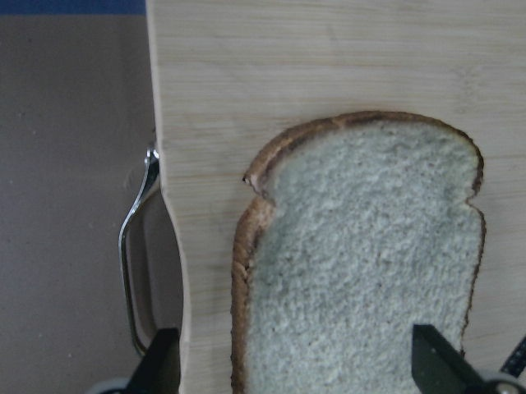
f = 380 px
<question>Compared with the jaws, is the bread near (358, 242) on the left or the right?</question>
<answer>Confirmed: right.</answer>
<question>Along the gripper's own up/down axis, how far is the bread near (358, 242) from the gripper's pointing line, in centimeters? Roughly is fine.</question>
<answer>Estimate: 4 cm up.</answer>
